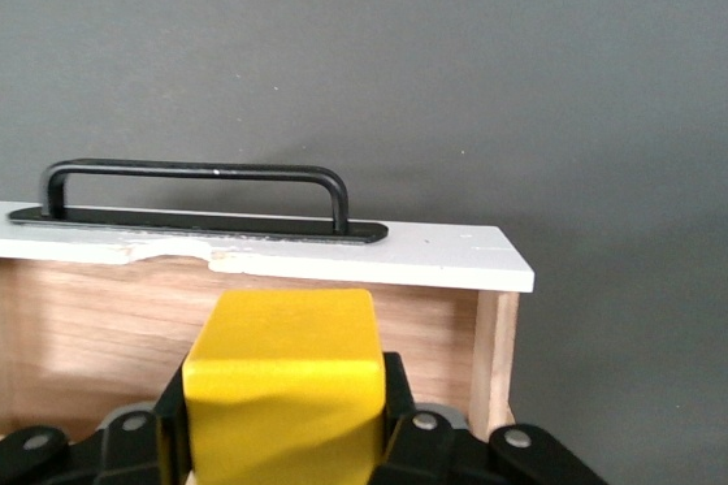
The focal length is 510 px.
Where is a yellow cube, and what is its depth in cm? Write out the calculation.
Pixel: (284, 375)
Endpoints: (186, 403), (382, 403)
Span in pixels = 382 − 186 = 196 px
Actual span ≈ 4.8 cm
Depth = focal length × actual span / span in pixels = 510 × 4.8 / 196 = 12.5 cm
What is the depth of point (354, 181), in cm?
39.8
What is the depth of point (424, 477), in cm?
9.1
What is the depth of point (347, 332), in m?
0.14
